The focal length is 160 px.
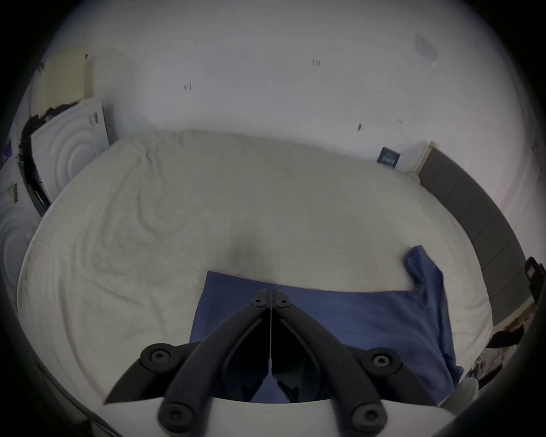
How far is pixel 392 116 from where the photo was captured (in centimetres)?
67.9

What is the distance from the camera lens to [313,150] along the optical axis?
73.3 centimetres

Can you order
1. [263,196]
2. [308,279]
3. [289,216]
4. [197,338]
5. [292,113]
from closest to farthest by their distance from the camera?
[197,338] < [308,279] < [289,216] < [263,196] < [292,113]

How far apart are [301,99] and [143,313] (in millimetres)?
978

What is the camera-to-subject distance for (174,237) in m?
0.268

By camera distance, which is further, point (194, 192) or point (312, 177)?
point (312, 177)

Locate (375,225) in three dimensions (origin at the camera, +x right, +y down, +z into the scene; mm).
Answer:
(285, 18, 394)

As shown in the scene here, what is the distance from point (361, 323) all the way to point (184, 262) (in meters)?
0.316

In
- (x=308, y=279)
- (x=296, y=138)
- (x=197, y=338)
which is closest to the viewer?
(x=197, y=338)

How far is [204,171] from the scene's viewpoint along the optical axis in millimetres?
440

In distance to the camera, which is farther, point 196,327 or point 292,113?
point 292,113

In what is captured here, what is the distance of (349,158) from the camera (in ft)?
2.537

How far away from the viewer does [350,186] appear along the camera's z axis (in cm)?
52.1

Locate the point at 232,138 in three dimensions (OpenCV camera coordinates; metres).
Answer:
(-0.188, -0.377, 0.678)

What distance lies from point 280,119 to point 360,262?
0.784 m

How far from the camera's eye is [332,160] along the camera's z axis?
689mm

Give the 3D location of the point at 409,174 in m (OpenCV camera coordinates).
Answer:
(1.015, -0.334, 0.897)

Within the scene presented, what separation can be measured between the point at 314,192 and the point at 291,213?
126mm

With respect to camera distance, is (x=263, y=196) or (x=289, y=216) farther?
(x=263, y=196)

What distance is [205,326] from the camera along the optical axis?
7.09 inches

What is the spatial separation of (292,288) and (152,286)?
0.747 ft

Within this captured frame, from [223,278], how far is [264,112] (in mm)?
817

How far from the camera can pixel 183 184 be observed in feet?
1.253
